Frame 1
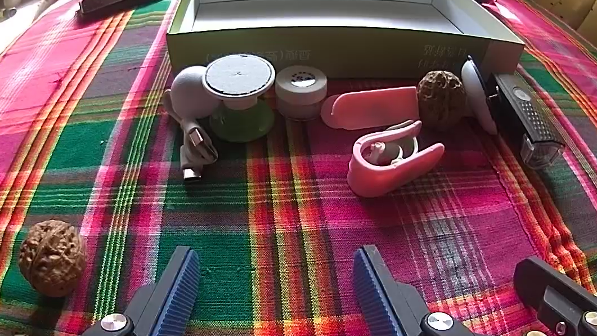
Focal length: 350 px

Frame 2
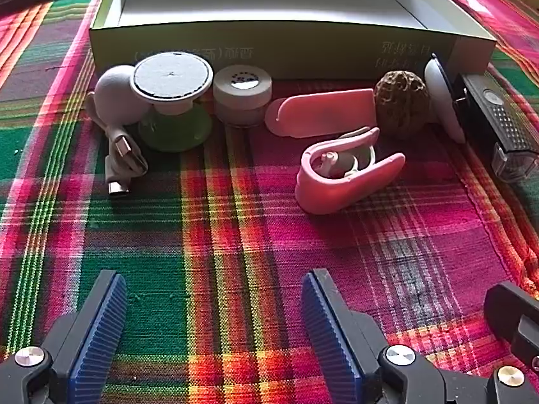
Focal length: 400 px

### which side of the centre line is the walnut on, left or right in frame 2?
Right

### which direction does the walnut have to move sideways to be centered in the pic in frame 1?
Left

